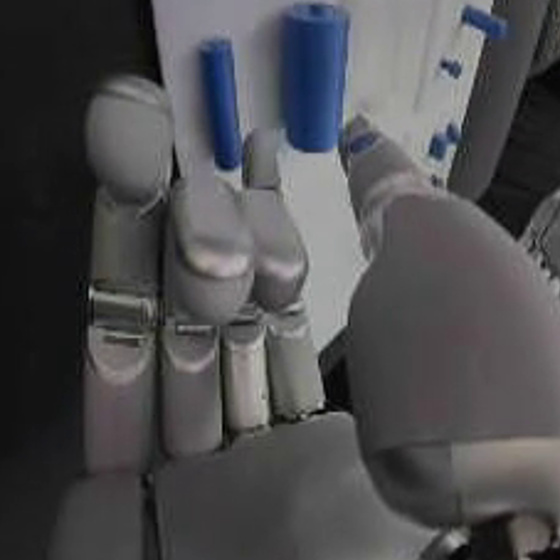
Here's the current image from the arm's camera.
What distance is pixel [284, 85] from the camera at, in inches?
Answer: 6.1 inches
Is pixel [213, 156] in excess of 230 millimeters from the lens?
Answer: no
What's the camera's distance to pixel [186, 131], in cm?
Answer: 14.7 centimeters
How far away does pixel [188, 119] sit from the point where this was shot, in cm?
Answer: 14.4 centimeters
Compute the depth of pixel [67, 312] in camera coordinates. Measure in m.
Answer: 0.156 meters
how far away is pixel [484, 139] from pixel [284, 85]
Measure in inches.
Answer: 20.8 inches
